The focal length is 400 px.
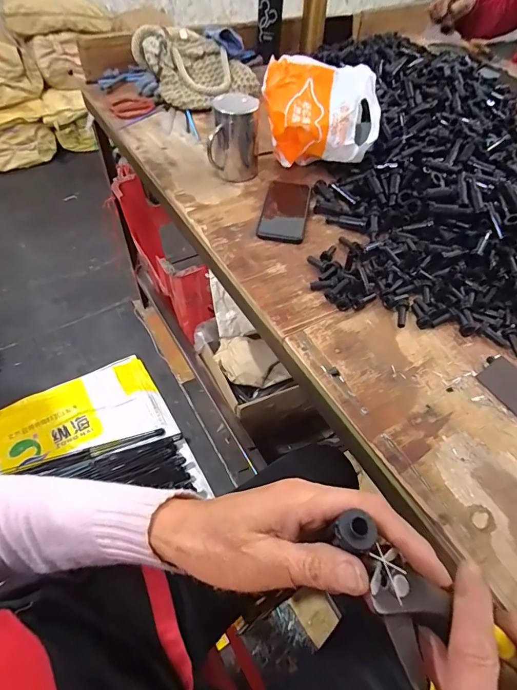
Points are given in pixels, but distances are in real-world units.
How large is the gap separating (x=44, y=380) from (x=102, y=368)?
182 millimetres

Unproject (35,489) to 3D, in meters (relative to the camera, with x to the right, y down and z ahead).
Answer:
(-0.176, 0.114, 0.316)

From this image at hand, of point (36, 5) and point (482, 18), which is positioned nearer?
point (482, 18)

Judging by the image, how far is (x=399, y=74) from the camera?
89.7 cm

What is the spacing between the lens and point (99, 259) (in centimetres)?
160.3

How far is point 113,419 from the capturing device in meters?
1.204

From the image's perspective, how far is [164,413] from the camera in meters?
1.240

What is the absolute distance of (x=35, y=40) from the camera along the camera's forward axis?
5.532ft

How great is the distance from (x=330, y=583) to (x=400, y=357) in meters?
0.345

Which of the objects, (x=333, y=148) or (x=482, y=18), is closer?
(x=333, y=148)

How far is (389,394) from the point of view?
46.0 cm

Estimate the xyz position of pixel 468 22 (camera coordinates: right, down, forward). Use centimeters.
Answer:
(55.6, -85.3, 105.9)

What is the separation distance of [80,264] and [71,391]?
600mm

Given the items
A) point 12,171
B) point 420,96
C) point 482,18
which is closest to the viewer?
point 420,96

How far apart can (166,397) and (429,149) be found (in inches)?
38.10

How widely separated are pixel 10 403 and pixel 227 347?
2.351ft

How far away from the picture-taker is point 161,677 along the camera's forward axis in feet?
1.191

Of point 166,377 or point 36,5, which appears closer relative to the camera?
point 166,377

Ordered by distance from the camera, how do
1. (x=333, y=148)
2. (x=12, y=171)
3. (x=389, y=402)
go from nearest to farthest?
(x=389, y=402) < (x=333, y=148) < (x=12, y=171)

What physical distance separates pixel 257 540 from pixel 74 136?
7.343 feet

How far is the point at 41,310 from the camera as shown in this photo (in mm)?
1455

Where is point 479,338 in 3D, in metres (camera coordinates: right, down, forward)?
(0.285, -0.008, 0.516)

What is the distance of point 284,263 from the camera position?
0.592 m
